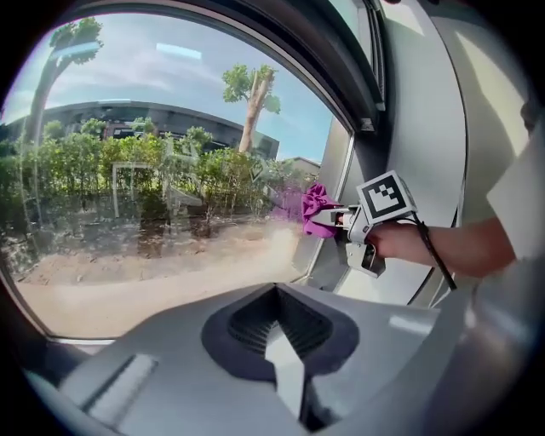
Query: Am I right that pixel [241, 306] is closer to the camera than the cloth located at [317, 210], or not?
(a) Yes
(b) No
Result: (a)
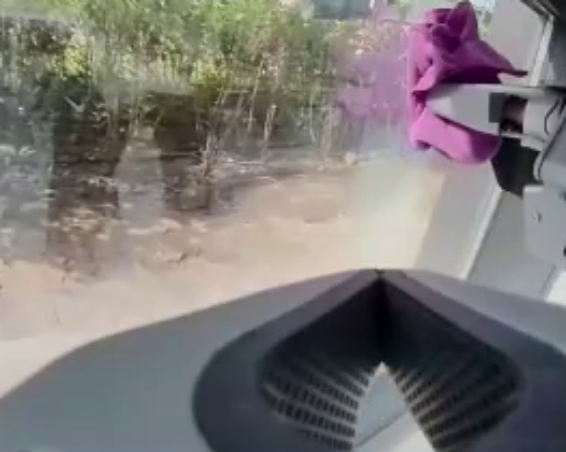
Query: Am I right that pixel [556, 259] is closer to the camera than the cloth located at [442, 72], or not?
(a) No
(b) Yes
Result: (b)
